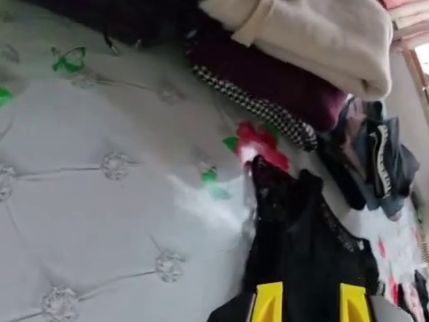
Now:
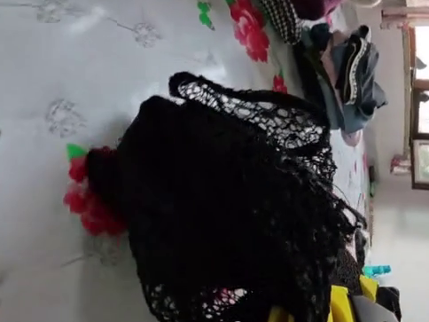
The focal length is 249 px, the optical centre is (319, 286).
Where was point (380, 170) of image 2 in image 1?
[422, 194]
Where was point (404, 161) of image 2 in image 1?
out of view
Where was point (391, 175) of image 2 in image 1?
out of view
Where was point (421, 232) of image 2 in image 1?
out of view
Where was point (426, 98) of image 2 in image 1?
out of view
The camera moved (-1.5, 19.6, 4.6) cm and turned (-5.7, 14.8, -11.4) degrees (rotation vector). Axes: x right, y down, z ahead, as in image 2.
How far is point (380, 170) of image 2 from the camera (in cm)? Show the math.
Same point in image 1: (422, 194)
Lens distortion: too large to triangulate
Depth by eye ≈ 233.0 cm
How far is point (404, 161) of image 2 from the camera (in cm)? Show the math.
Same point in image 1: out of view, so can't triangulate
Depth by eye ≈ 213.8 cm
